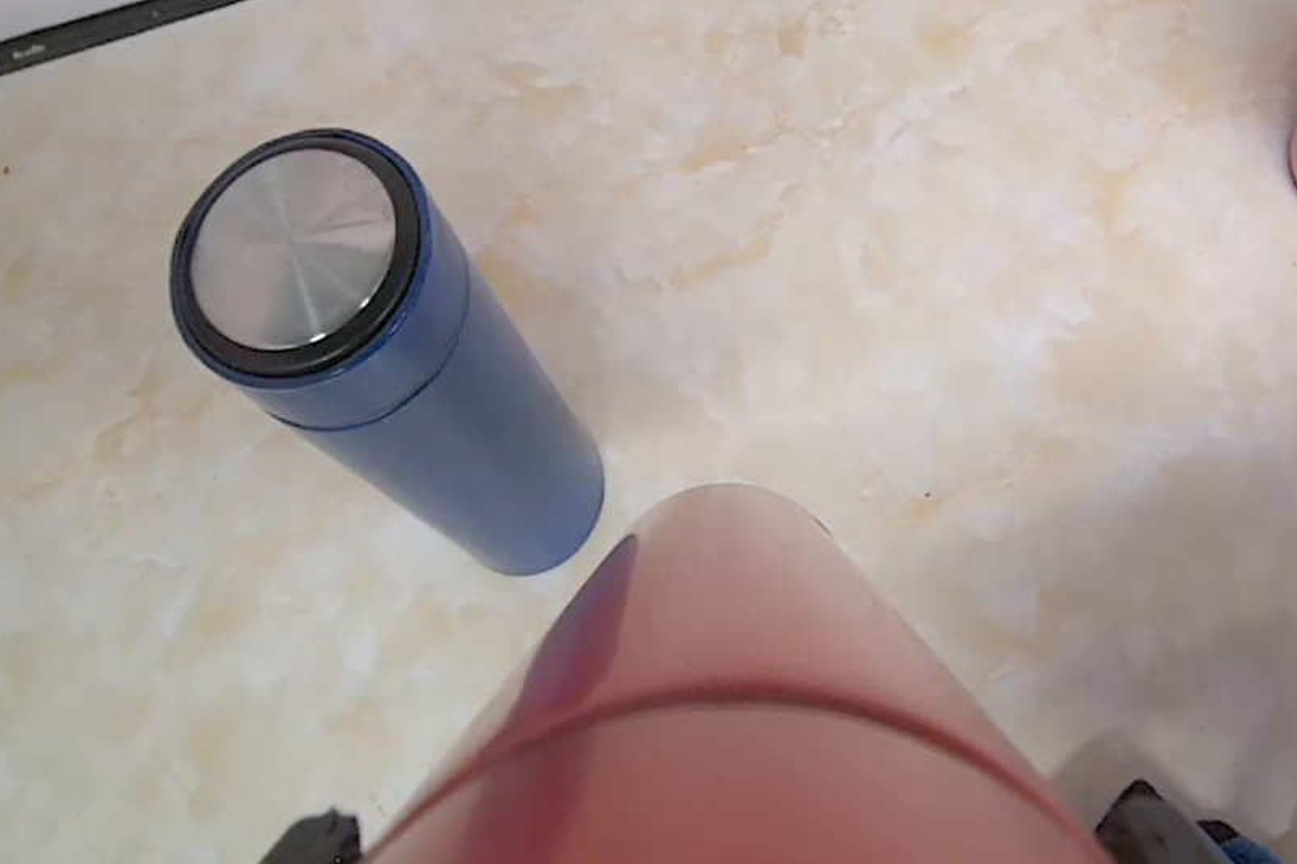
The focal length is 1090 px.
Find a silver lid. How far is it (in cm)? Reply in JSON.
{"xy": [289, 257], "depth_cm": 25.1}
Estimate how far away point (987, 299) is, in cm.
46.1
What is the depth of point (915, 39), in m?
0.514
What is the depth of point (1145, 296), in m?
0.454
